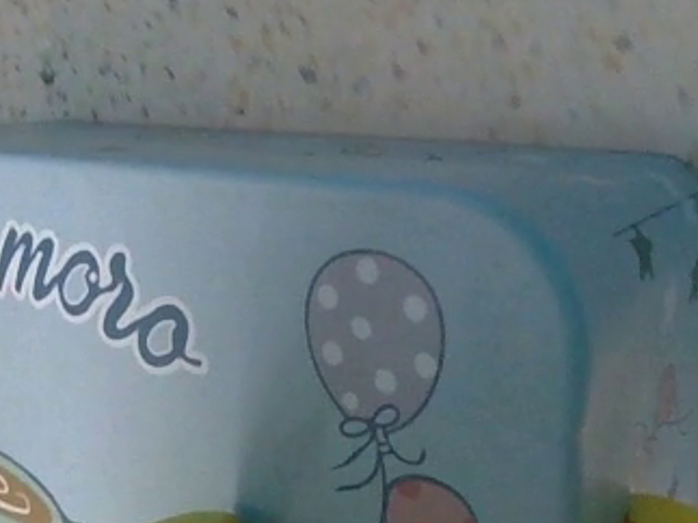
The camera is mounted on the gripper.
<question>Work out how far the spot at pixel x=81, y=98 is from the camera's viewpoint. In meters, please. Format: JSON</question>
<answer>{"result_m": 0.209}</answer>
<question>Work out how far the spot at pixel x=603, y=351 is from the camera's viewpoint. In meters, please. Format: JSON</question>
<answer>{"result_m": 0.072}</answer>
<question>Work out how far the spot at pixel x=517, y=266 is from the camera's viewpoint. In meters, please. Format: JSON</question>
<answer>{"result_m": 0.069}</answer>
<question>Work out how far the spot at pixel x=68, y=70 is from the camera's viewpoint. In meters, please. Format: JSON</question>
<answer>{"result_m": 0.210}</answer>
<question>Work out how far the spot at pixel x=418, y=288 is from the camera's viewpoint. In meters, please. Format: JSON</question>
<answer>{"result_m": 0.075}</answer>
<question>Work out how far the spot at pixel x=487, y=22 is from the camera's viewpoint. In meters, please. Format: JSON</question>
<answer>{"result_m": 0.145}</answer>
